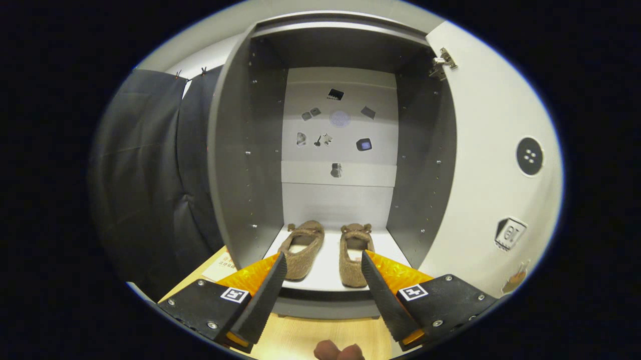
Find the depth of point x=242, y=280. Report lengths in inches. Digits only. 3.3
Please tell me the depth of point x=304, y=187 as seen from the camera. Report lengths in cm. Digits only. 47.9
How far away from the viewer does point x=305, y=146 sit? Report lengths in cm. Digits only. 45.4
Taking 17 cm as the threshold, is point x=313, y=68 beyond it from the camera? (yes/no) Yes
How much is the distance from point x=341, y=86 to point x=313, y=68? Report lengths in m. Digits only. 0.127
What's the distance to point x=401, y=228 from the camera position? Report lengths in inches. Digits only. 15.3
